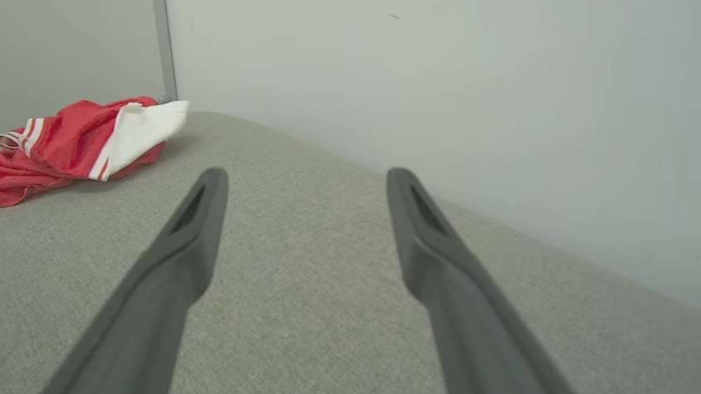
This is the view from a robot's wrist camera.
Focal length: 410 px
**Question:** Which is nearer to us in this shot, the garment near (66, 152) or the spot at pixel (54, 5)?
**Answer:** the garment near (66, 152)

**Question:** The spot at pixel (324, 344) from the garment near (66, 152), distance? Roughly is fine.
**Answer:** around 33 centimetres

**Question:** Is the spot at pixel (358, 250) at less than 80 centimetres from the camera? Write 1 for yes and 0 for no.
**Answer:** 1

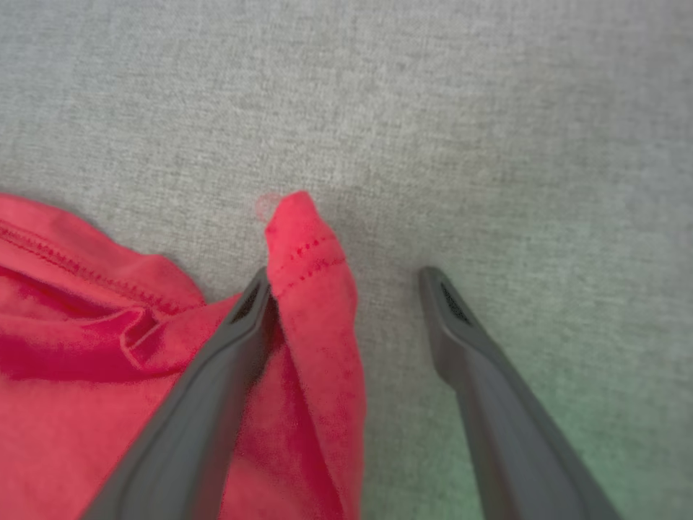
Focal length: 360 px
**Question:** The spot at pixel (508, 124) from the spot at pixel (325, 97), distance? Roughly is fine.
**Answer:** around 6 centimetres

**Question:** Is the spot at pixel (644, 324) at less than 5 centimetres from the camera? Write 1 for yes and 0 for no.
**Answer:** 0

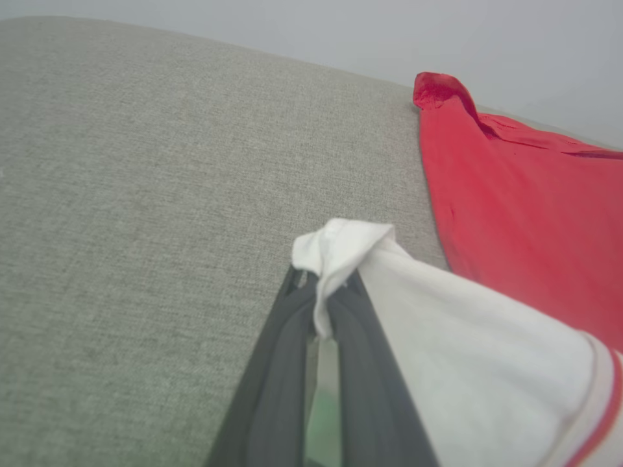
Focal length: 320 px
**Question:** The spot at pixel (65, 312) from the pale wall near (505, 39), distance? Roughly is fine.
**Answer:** around 58 centimetres

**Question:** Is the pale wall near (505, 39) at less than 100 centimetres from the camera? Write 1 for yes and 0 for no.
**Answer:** 1

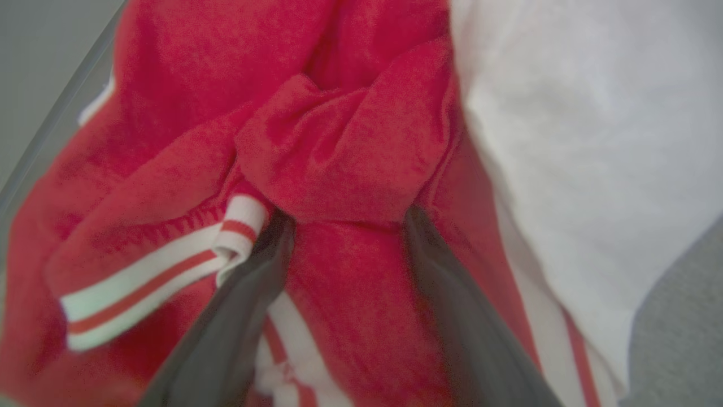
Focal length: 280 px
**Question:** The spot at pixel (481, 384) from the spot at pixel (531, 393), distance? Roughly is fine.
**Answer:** around 1 centimetre

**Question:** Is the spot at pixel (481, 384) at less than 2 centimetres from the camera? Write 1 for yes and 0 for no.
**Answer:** 0

